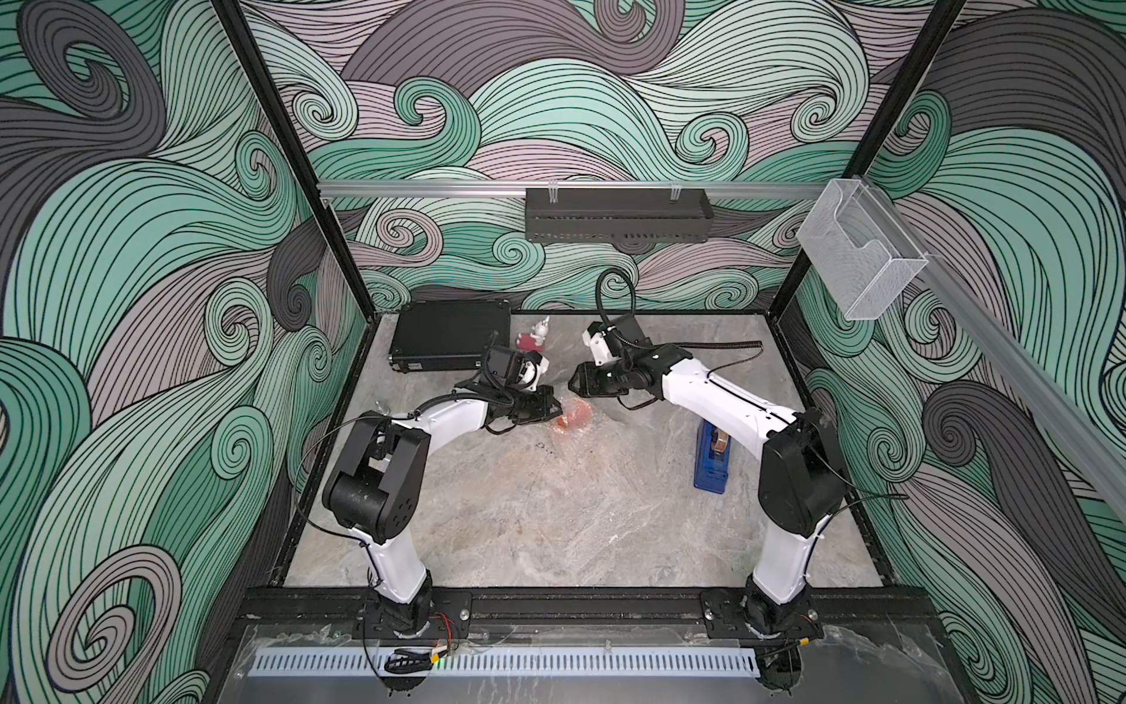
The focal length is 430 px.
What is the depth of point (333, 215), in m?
1.04
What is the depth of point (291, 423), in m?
0.91
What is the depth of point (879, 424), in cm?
89.1
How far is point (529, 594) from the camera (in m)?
0.78
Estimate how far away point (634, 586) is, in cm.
79.3
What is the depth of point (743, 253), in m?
1.14
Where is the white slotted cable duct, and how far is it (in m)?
(264, 661), 0.709 m
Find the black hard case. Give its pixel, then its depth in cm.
(434, 328), 113.4 cm
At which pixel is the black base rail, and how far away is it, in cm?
(266, 614), 76.1 cm
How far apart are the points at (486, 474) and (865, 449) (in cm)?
82.6
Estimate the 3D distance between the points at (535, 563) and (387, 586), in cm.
29.6
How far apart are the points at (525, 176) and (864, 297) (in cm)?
72.8
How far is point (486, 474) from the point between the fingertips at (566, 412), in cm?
22.0
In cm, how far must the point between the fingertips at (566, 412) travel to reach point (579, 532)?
23.8
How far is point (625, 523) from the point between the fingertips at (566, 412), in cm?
25.0
